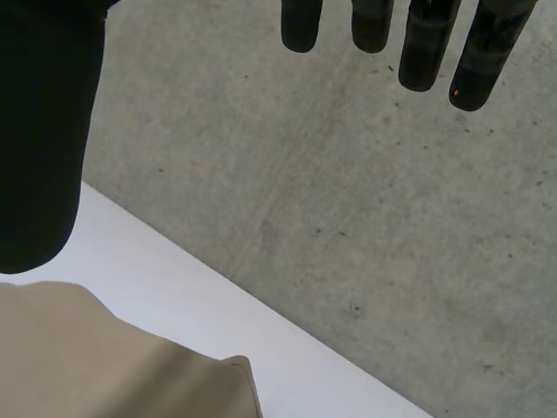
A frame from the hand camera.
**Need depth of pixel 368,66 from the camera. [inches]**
26.8 inches

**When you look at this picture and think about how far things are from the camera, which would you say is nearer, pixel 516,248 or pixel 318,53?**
pixel 516,248

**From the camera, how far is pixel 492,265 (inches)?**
24.6 inches

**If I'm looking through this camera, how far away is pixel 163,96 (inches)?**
31.7 inches

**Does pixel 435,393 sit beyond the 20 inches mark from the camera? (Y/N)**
Y

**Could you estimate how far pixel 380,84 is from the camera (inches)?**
26.6 inches

